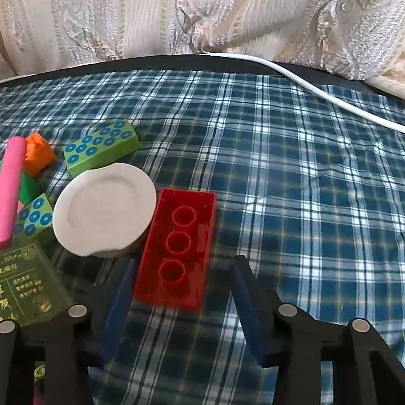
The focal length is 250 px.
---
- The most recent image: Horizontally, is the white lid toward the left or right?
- left
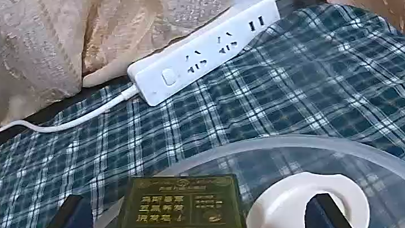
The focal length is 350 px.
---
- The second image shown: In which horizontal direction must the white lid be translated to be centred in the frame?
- left
